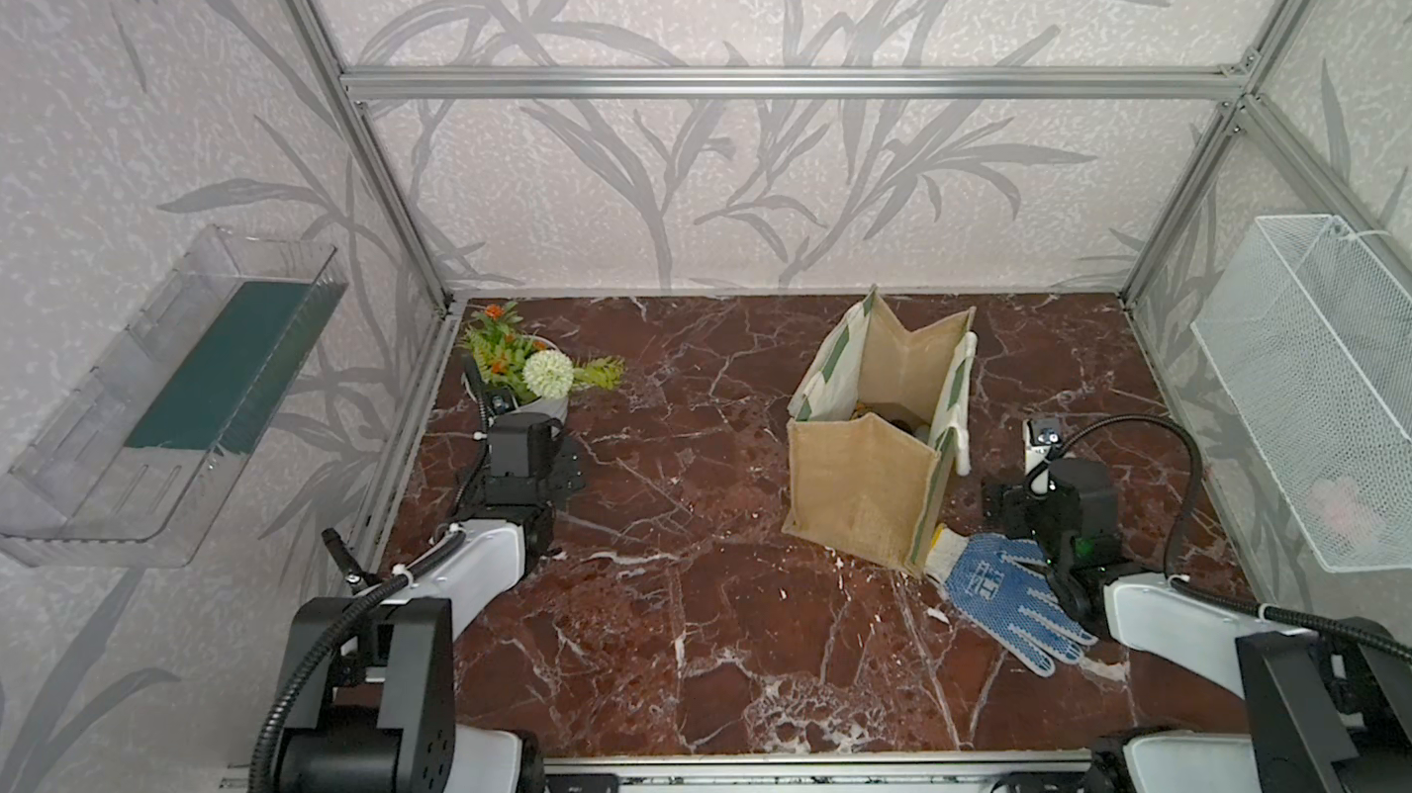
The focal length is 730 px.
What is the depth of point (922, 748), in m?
0.797
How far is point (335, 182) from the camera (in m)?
0.992
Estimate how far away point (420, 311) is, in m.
1.231
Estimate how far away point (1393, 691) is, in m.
0.446
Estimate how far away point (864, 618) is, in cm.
88.7
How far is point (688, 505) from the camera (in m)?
0.982
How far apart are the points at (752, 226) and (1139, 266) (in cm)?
65.0
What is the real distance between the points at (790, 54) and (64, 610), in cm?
93.6
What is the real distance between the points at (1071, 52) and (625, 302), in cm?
75.2
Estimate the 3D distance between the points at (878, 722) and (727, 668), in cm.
17.8
